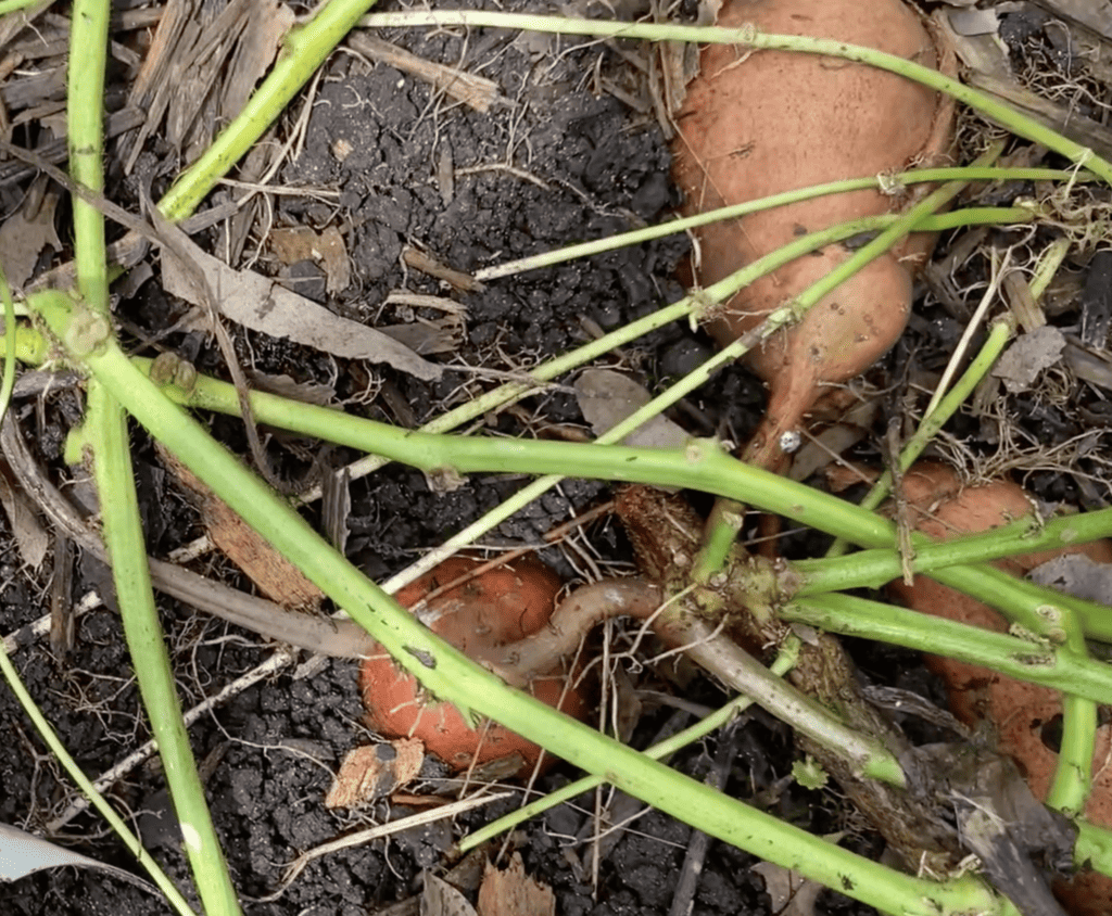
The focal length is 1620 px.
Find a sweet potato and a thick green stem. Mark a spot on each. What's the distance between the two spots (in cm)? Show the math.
Sweet potato: pixel (475, 637), depth ≈ 47.4 cm
Thick green stem: pixel (152, 647), depth ≈ 44.1 cm
Offset in the image plane ≈ 8.6 cm
Depth offset = 47.4 − 44.1 = 3.3 cm
Total distance = √(offset in the image plane² + depth offset²) = √(8.6² + 3.3²) = 9.2 cm
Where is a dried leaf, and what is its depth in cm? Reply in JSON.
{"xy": [289, 314], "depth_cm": 47.1}
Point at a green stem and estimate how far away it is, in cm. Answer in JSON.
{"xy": [769, 204], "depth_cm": 47.2}
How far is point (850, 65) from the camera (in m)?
0.473
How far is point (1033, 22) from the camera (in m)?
0.506
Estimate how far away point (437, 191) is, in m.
0.475
